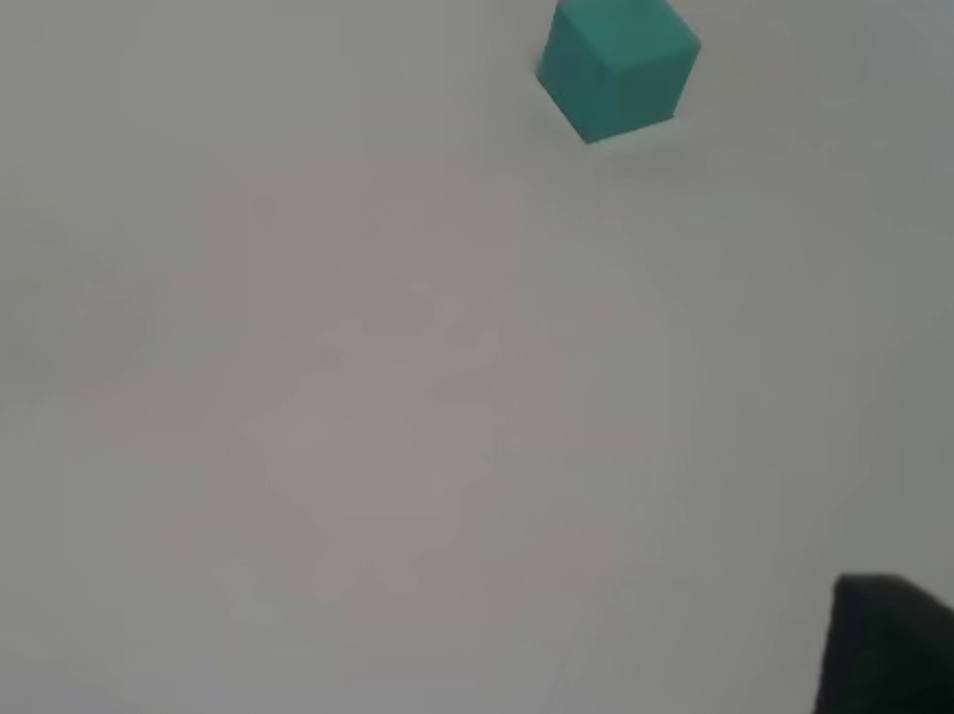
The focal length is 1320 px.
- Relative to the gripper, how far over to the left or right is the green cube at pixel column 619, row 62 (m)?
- Right 0.095 m
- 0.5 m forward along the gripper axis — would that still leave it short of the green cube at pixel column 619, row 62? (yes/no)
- No
